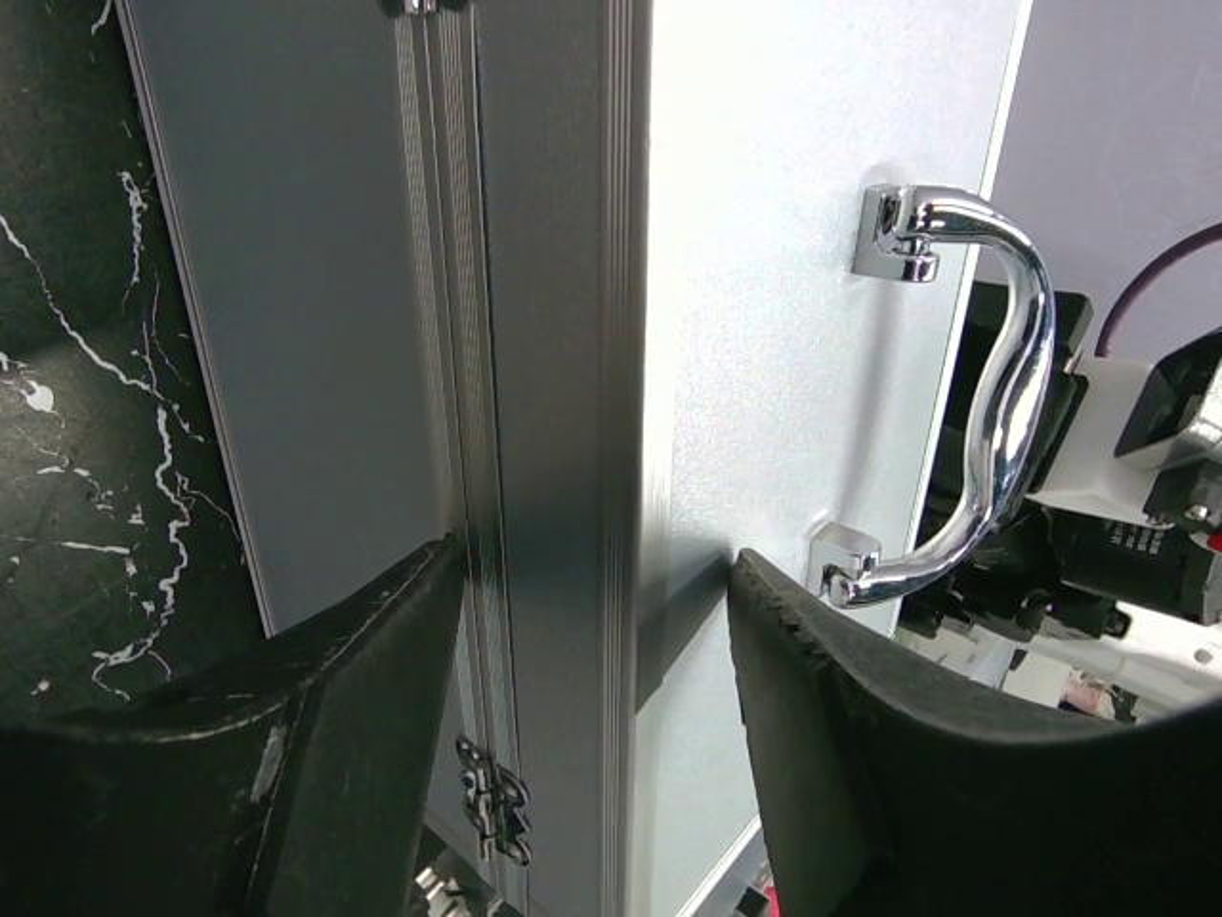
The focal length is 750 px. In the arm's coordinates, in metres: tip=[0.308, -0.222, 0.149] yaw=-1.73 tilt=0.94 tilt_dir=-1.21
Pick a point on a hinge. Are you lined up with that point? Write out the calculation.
Hinge: pixel (499, 797)
Going straight down, the gripper lands at: (588, 558)
Offset right in the picture ≈ -0.018 m
Offset up in the picture ≈ -0.061 m
Picture right, in the arm's axes = (cos(yaw), sin(yaw)) = (cos(-1.73), sin(-1.73)) = (-0.159, -0.987)
Picture up, in the arm's axes = (-sin(yaw), cos(yaw)) = (0.987, -0.159)
Move = offset right * picture right + offset up * picture up = -0.018 * (-0.159, -0.987) + (-0.061) * (0.987, -0.159) = (-0.057, 0.027) m
Target = tip + move = (0.308, -0.222) + (-0.057, 0.027) = (0.251, -0.195) m
Distance to move = sqrt((-0.057)^2 + 0.027^2) = 0.063 m
Lined up (within 0.02 m)? 0.063 >= 0.02, so no
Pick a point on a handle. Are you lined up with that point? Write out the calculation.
Handle: pixel (909, 218)
Going straight down, the gripper lands at: (588, 558)
Offset right in the picture ≈ 0.050 m
Offset up in the picture ≈ 0.064 m
Picture right, in the arm's axes = (cos(yaw), sin(yaw)) = (cos(-1.73), sin(-1.73)) = (-0.159, -0.987)
Picture up, in the arm's axes = (-sin(yaw), cos(yaw)) = (0.987, -0.159)
Move = offset right * picture right + offset up * picture up = 0.050 * (-0.159, -0.987) + 0.064 * (0.987, -0.159) = (0.055, -0.060) m
Target = tip + move = (0.308, -0.222) + (0.055, -0.060) = (0.363, -0.282) m
Distance to move = sqrt(0.055^2 + (-0.060)^2) = 0.081 m
Lined up (within 0.02 m)? 0.081 >= 0.02, so no
